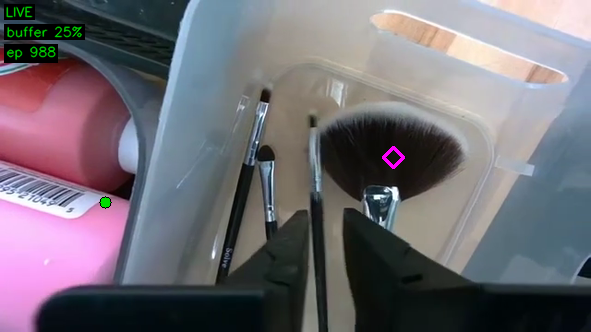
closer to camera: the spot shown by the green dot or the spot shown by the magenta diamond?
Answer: the spot shown by the green dot
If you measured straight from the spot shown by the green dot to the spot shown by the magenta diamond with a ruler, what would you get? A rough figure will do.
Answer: 4 in
